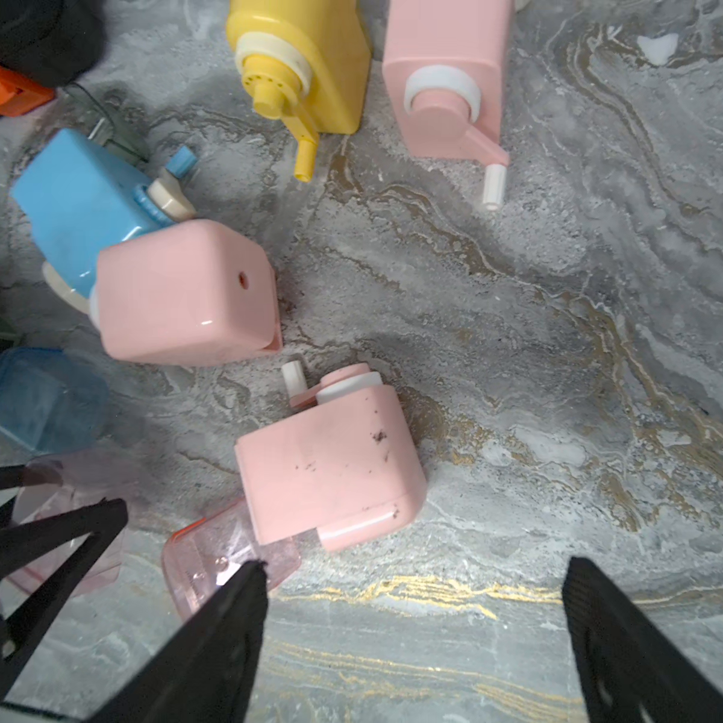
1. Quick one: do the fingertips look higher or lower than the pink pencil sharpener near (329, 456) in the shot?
Lower
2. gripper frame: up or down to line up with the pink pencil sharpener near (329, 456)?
Down
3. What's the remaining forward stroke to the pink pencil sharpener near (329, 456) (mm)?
84 millimeters
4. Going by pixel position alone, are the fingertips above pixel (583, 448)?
No
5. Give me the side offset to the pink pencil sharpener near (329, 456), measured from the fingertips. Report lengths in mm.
Left by 43 millimeters
